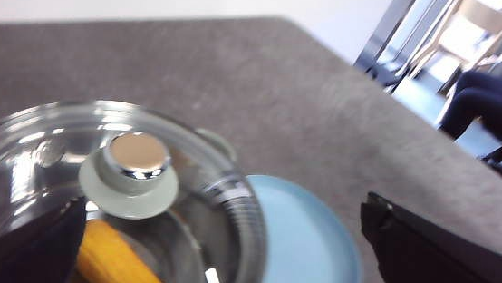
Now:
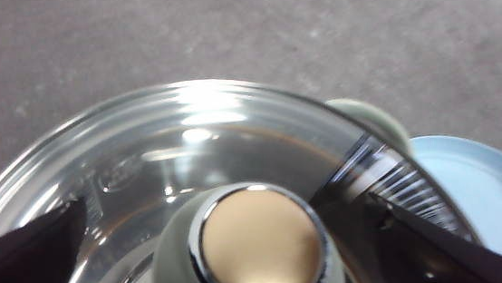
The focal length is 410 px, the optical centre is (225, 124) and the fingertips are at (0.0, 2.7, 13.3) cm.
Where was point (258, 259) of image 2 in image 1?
[138, 158]
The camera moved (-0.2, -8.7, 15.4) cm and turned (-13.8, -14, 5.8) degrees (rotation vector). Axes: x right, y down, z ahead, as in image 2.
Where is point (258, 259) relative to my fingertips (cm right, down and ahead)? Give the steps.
In image 1: (138, 158)
Lens distortion: small
With the camera's turn undone = (138, 158) rotated by (13.8, 14, -5.8) degrees = (238, 62)
Parallax in y = 62 - 259 = -197 px
Pixels from centre = 62 - 124 = -62 px
Depth = (focal length · move down - pixels from centre · move ahead) / parallax = (410 · (-8.7) - (-62) · 15.4) / (-197) = (-3567 - (-954.8)) / (-197) = -2612.2 / (-197) = 13.3 cm
Right of the camera = (x - centre x) · depth / focal length = (258 - 225) · 13.3 / 410 = 1.1 cm
Down from the camera = (y - centre y) · depth / focal length = (259 - 124) · 13.3 / 410 = 4.4 cm
From the fingertips = (right, down, depth) - fingertips = (1.1, 4.4, 13.3) - (0.0, 2.7, 13.3) = (1.1, 1.7, 0.0) cm
Between the fingers? maybe
